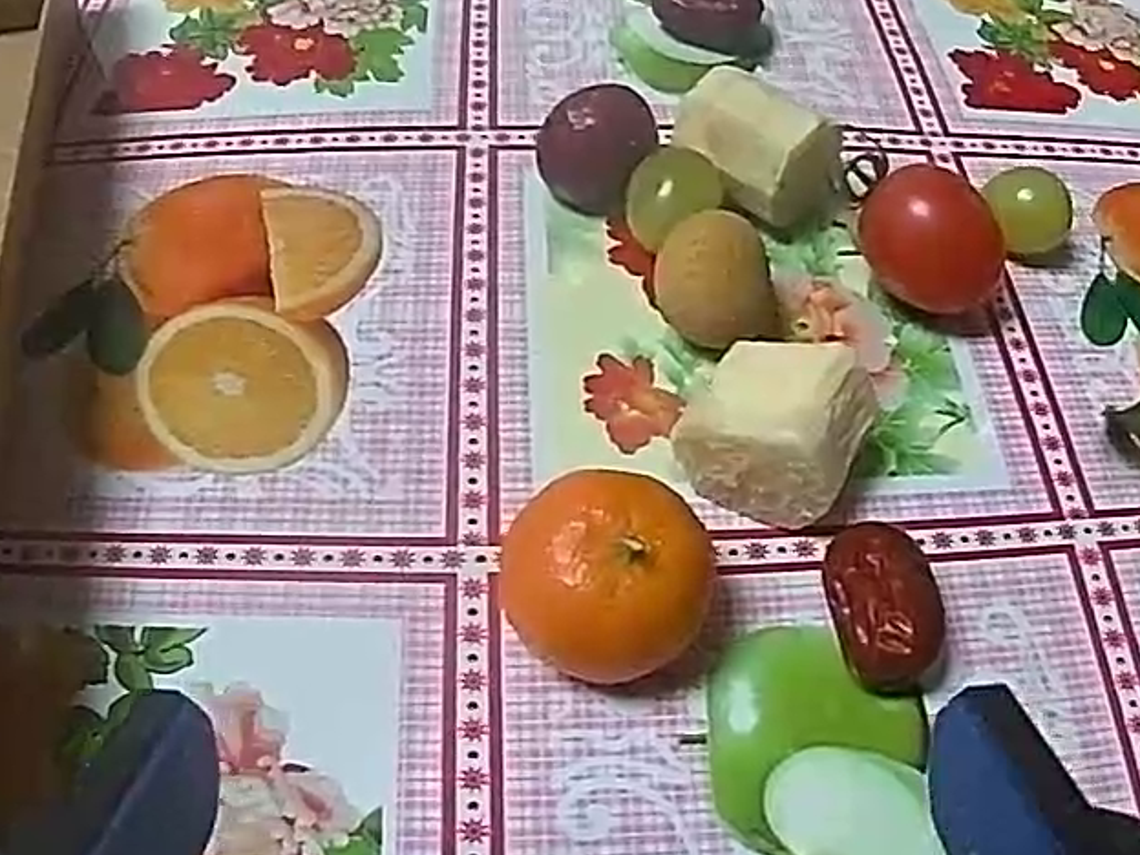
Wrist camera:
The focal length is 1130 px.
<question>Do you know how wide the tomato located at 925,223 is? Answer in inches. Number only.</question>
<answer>1.4</answer>
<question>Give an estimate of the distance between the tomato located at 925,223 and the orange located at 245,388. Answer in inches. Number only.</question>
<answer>5.9</answer>
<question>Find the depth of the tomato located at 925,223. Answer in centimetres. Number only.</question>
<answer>23.2</answer>
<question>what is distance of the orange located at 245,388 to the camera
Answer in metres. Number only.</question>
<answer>0.232</answer>
